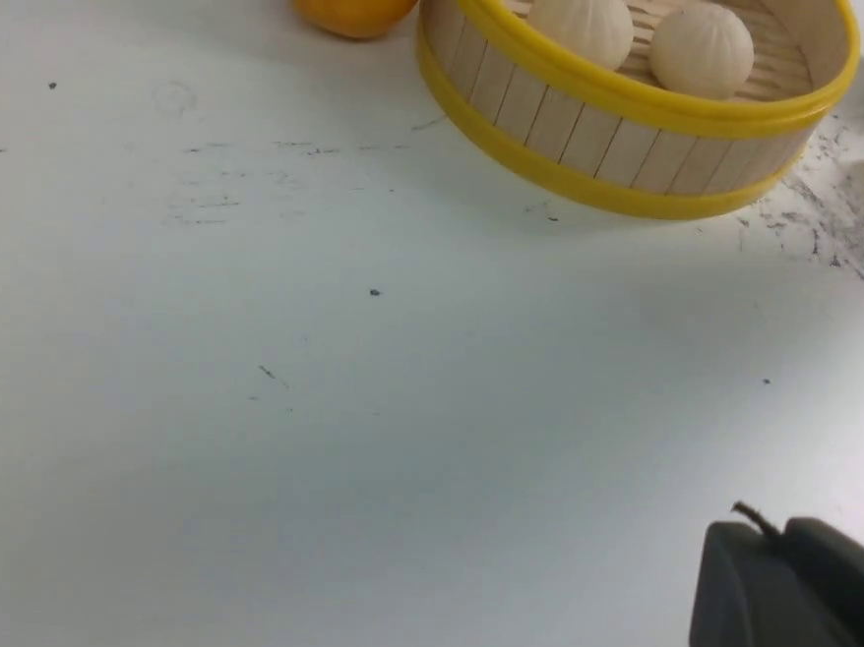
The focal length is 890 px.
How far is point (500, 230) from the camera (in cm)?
41.1
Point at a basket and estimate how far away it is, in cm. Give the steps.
Location: (644, 150)
Opposite edges: (444, 109), (829, 109)
Size in pixels = 829 - 444 = 385 px
Actual size ≈ 18.2 cm
Depth = focal length · actual size / size in pixels = 890 · 18.2 / 385 = 42.1 cm
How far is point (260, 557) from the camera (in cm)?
29.9
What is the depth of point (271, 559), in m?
0.299
